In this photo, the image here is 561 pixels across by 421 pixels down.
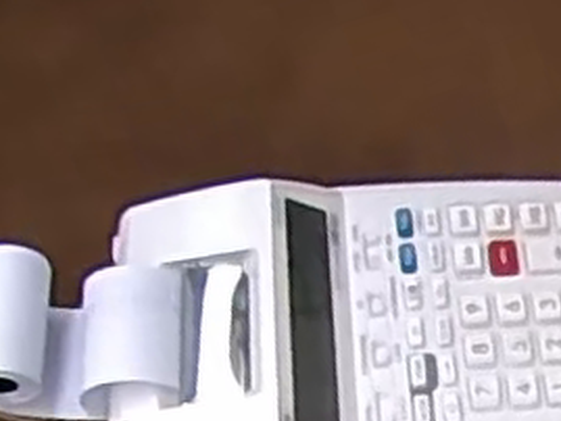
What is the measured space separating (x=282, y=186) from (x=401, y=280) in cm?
6.8

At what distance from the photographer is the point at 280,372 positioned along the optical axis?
52.3 cm

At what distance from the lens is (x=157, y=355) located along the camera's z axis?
0.530 m

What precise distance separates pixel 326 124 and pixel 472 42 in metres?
0.097

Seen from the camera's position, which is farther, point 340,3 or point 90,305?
point 340,3

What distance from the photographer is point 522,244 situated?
57.1 cm

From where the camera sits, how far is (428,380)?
53.8 cm

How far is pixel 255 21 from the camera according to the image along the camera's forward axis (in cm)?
69.5

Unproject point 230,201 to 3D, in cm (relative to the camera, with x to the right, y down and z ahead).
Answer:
(-2.2, -0.4, 56.5)

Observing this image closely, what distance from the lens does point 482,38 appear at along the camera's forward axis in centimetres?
70.9

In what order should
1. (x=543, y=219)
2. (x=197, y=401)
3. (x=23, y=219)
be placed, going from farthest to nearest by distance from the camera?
(x=23, y=219)
(x=543, y=219)
(x=197, y=401)

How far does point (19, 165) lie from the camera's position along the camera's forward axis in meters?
0.670

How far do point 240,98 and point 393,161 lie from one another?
89 millimetres

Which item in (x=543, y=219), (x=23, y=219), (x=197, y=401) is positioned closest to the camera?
(x=197, y=401)

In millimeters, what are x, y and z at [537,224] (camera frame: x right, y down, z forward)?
(119, 6, 576)

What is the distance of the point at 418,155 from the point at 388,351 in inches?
6.63

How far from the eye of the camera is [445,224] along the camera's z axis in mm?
578

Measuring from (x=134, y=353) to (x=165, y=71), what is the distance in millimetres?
207

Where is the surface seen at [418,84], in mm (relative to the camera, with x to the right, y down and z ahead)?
(76, -70, 693)

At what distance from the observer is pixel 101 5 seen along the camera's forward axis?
27.38 inches

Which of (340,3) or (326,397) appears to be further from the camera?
(340,3)

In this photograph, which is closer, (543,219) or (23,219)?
(543,219)

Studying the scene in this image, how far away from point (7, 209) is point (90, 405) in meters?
0.160
